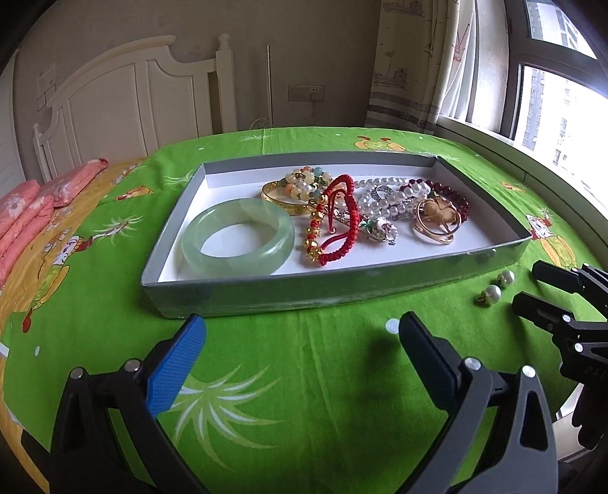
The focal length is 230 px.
Q: What's the z-distance of the shallow grey box at (266, 295) from the camera? [meters]
A: 0.112 metres.
Q: What's the z-distance of the spot at (415, 144) from the camera? [meters]
A: 0.408 metres.
Q: What's the z-distance of the spot at (396, 115) from the camera? [meters]
A: 0.756 metres.
Q: What's the z-distance of the bed at (289, 380) from the camera? [meters]
A: 0.097 metres.
Q: What's the z-distance of the spot at (332, 100) from the camera? [meters]
A: 0.993 metres.
Q: What's the z-distance of the spot at (193, 265) from the camera? [meters]
A: 0.128 metres.
Q: Looking at this photo, would you say the spot at (177, 218) is nearer to the camera than the spot at (397, 324)? (yes/no)
A: No.
